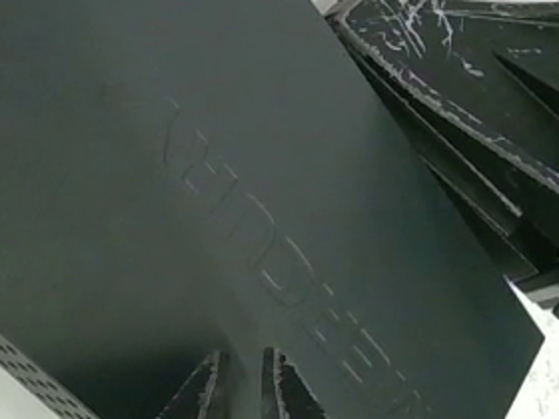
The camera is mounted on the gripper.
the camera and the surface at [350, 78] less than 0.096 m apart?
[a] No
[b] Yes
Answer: a
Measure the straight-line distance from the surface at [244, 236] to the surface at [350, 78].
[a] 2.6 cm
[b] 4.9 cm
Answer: b
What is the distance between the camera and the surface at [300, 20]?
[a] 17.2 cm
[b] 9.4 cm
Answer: a
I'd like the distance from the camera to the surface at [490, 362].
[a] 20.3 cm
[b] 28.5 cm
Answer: a
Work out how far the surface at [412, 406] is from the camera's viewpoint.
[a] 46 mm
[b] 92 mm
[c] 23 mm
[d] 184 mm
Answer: d
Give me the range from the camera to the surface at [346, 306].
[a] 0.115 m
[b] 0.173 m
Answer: b
